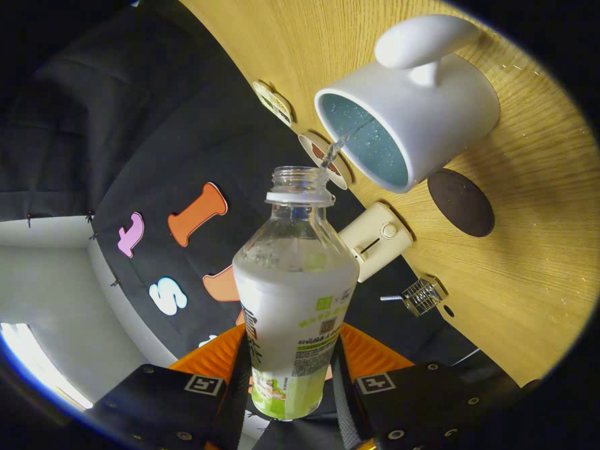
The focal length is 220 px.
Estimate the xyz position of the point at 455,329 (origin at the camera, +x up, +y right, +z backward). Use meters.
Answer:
(-0.481, 0.642, -0.640)

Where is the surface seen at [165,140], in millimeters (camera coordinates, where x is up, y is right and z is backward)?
(462, -626, -836)

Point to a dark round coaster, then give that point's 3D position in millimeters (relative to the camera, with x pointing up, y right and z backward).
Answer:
(460,203), at (29, 178, -198)

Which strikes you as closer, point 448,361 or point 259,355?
point 259,355

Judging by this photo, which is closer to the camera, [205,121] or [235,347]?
[235,347]

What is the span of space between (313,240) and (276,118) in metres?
0.799

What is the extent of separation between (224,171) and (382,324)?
87.5cm

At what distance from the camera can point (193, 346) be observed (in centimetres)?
85.4

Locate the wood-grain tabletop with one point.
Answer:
(529, 269)

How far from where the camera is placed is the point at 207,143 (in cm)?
79.4

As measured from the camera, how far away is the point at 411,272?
673 millimetres

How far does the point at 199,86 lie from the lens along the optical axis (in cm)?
76.9

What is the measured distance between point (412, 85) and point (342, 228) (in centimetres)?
64.1

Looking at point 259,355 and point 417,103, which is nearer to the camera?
point 417,103

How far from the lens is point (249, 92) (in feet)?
2.483

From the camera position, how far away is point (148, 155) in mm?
859

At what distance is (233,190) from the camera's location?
77.0cm

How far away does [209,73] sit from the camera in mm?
708

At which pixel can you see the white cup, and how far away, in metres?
[428,114], 0.066 metres

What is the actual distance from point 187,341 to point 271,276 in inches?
45.45
